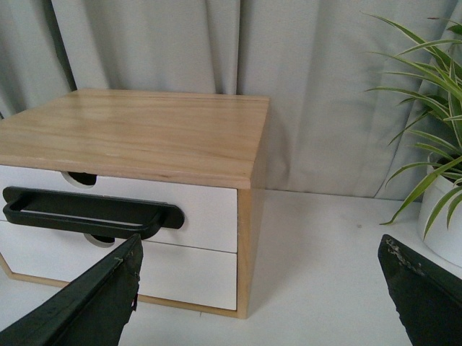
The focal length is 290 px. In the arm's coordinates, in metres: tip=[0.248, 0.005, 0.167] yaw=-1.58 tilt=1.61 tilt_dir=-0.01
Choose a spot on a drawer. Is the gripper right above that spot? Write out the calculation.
Drawer: at (206, 205)
Going straight down, the gripper lands at: (250, 341)
Error right in the image ≈ -0.034 m
Error up in the image ≈ 0.151 m
Image right, in the arm's axes = (cos(yaw), sin(yaw)) = (cos(-1.58), sin(-1.58)) = (-0.009, -1.000)
Image up, in the arm's axes = (-sin(yaw), cos(yaw)) = (1.000, -0.009)
Move = error right × image right + error up × image up = -0.034 × (-0.009, -1.000) + 0.151 × (1.000, -0.009) = (0.151, 0.033) m
Goal = tip + move = (0.248, 0.005) + (0.151, 0.033) = (0.399, 0.038) m
Distance to move = √(0.151² + 0.033²) = 0.155 m
Lined up (within 0.02 m)? 0.155 ≥ 0.02, so no
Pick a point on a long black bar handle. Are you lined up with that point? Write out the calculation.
Long black bar handle: at (87, 210)
Going straight down, the gripper lands at: (250, 341)
Error right in the image ≈ -0.159 m
Error up in the image ≈ 0.164 m
Image right, in the arm's axes = (cos(yaw), sin(yaw)) = (cos(-1.58), sin(-1.58)) = (-0.009, -1.000)
Image up, in the arm's axes = (-sin(yaw), cos(yaw)) = (1.000, -0.009)
Move = error right × image right + error up × image up = -0.159 × (-0.009, -1.000) + 0.164 × (1.000, -0.009) = (0.165, 0.158) m
Goal = tip + move = (0.248, 0.005) + (0.165, 0.158) = (0.413, 0.163) m
Distance to move = √(0.165² + 0.158²) = 0.228 m
Lined up (within 0.02 m)? 0.228 ≥ 0.02, so no
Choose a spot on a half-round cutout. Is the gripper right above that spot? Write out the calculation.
Half-round cutout: at (81, 178)
Going straight down, the gripper lands at: (250, 341)
Error right in the image ≈ -0.169 m
Error up in the image ≈ 0.186 m
Image right, in the arm's axes = (cos(yaw), sin(yaw)) = (cos(-1.58), sin(-1.58)) = (-0.009, -1.000)
Image up, in the arm's axes = (-sin(yaw), cos(yaw)) = (1.000, -0.009)
Move = error right × image right + error up × image up = -0.169 × (-0.009, -1.000) + 0.186 × (1.000, -0.009) = (0.188, 0.167) m
Goal = tip + move = (0.248, 0.005) + (0.188, 0.167) = (0.436, 0.172) m
Distance to move = √(0.188² + 0.167²) = 0.251 m
Lined up (within 0.02 m)? 0.251 ≥ 0.02, so no
